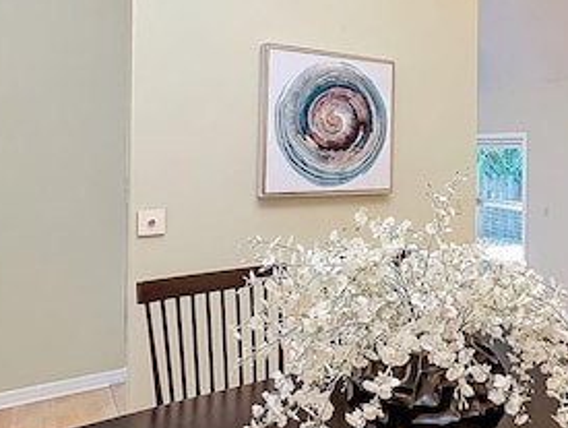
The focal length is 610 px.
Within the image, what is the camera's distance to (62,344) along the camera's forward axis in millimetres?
4119

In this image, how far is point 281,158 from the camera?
289cm

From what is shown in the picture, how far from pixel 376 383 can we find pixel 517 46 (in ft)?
13.4

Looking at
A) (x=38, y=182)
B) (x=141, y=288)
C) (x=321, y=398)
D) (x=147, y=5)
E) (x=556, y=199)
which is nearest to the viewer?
(x=321, y=398)

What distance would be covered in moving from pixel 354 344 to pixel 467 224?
7.53 feet

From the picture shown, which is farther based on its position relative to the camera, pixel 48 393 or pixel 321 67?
pixel 48 393

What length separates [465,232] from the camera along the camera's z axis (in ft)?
10.9

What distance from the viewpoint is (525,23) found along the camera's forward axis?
4093 millimetres

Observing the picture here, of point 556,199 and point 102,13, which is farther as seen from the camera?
point 556,199

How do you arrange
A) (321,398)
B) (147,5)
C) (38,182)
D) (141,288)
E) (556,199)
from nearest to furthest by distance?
(321,398), (141,288), (147,5), (38,182), (556,199)

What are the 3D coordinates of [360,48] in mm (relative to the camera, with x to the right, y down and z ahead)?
(393, -841, 3006)

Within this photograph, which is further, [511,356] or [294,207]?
[294,207]

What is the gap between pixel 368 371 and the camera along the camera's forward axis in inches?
55.9

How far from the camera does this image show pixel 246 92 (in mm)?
2831

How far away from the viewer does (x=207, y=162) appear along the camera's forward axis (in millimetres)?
2803

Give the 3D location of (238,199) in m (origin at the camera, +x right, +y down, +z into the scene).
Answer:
(-0.18, -0.08, 2.87)

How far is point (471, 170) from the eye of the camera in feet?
10.7

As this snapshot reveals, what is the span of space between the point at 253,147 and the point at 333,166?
397mm

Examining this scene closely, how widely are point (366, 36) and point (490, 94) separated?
3.16 metres

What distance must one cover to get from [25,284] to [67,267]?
0.22 m

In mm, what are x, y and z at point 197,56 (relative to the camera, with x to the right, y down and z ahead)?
(-349, -689, 2735)

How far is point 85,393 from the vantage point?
4.14 m

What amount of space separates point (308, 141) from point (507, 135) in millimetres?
3341
